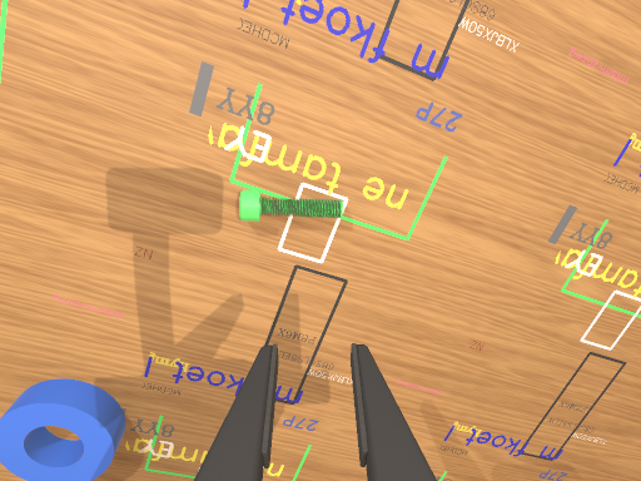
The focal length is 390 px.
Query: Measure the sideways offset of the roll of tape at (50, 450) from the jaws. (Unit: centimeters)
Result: My estimate is 16.0 cm left.
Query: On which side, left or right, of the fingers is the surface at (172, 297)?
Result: Pretty sure it's left.
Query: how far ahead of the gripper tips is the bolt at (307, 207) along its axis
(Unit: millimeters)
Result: About 82 mm, forward only.
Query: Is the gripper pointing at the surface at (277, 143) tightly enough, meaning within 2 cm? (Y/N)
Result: N
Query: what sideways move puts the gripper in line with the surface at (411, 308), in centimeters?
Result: 5.8 cm right or so.
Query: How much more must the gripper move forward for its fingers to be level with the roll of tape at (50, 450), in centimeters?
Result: Approx. 3.6 cm.
